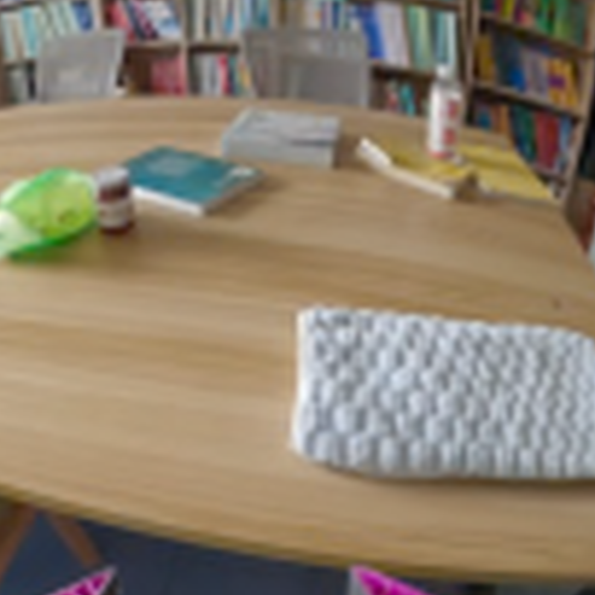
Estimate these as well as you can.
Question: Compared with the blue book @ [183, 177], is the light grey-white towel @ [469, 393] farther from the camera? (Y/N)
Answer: N.

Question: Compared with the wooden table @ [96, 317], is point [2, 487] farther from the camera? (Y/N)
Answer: N.

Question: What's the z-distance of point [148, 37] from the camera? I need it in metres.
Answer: Approx. 2.079 m.

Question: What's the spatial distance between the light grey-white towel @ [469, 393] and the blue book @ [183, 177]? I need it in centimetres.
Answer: Approx. 58.8 cm.

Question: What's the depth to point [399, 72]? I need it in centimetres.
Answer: Approx. 210.5 cm.

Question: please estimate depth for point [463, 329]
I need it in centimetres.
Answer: Approx. 51.8 cm.

